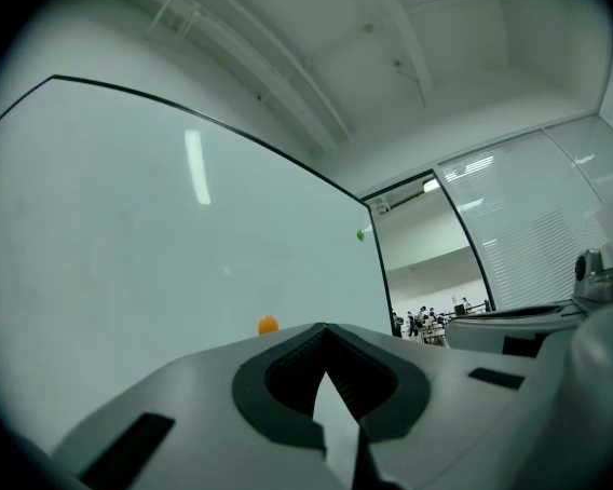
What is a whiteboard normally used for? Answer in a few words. Writing and drawing with markers
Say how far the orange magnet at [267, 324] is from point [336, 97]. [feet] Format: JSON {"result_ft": 7.8}
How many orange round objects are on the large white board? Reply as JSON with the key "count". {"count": 1}
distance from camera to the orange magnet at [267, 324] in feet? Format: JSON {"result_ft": 0.7}
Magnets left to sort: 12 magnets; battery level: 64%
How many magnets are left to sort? There are 12 magnets left to sort.
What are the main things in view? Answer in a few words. Whiteboard, magnets, gripper, doorway, window blinds
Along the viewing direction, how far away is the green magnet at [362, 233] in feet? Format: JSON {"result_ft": 1.5}
